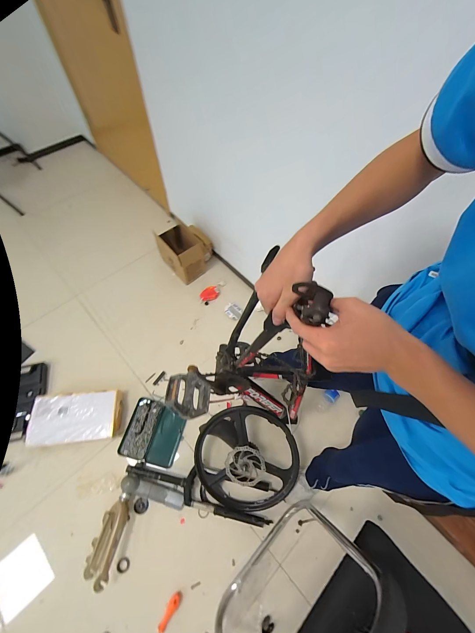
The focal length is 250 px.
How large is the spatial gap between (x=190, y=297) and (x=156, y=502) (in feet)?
3.162

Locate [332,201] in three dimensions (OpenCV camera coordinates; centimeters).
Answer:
(13.4, -16.1, 35.1)

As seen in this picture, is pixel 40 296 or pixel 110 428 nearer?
pixel 110 428

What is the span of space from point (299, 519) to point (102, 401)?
0.964m

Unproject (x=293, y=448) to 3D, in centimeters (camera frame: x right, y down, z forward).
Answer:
(22.3, 52.1, 98.6)

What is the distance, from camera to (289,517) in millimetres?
987

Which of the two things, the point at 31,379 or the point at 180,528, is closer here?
the point at 180,528

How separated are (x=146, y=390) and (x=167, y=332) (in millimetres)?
309

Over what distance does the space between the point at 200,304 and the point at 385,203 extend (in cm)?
118.0

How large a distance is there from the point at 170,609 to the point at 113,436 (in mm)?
620

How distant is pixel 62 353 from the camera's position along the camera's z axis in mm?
1247

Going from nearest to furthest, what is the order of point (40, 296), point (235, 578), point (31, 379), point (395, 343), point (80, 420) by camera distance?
point (395, 343)
point (235, 578)
point (80, 420)
point (31, 379)
point (40, 296)

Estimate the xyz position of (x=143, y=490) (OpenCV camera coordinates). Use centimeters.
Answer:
(-38.2, 70.5, 101.4)

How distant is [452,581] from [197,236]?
6.580 ft

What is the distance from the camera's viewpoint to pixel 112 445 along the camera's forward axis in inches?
42.70

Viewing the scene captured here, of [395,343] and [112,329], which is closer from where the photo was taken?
[395,343]

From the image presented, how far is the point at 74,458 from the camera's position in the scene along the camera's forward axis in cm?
113.0

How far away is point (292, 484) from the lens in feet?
3.230

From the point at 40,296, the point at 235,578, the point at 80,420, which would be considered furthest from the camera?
the point at 40,296

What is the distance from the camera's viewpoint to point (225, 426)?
3.517ft

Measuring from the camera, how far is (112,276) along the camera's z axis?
1406mm

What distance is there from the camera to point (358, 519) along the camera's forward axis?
1018mm

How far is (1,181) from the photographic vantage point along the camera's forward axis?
162.0cm
